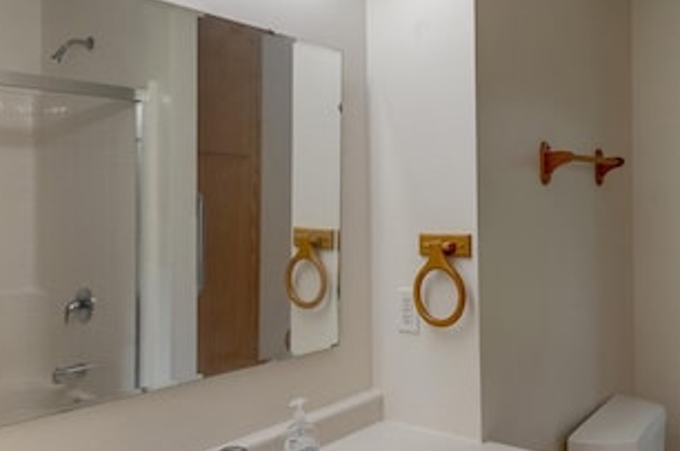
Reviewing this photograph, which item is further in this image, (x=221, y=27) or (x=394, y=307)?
(x=394, y=307)

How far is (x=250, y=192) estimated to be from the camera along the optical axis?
163 centimetres

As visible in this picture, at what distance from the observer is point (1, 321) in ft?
4.07

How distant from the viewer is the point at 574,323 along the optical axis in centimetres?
207

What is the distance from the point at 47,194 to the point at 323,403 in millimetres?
850

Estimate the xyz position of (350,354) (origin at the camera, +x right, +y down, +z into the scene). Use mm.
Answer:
(37, 354, 1833)

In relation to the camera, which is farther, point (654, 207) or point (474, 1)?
point (654, 207)

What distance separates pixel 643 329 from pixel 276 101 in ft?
5.61

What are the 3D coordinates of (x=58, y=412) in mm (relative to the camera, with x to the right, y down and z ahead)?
(-497, 340, 1299)

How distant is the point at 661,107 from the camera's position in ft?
7.86

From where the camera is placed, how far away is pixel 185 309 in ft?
4.92

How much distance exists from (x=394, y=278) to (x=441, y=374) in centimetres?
29

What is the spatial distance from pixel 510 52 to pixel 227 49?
29.2 inches

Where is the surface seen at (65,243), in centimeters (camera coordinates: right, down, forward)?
(-49, 3, 132)

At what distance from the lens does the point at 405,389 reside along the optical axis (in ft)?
5.99

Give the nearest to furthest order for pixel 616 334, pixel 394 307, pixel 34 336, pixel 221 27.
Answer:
1. pixel 34 336
2. pixel 221 27
3. pixel 394 307
4. pixel 616 334

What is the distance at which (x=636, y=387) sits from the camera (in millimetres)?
2465

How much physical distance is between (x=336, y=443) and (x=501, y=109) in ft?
3.20

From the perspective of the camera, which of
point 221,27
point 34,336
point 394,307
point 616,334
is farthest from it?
point 616,334

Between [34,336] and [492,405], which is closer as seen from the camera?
[34,336]

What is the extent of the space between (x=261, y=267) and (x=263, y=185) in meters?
0.20

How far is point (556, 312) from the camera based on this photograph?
6.48 ft

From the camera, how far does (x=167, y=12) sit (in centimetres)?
146
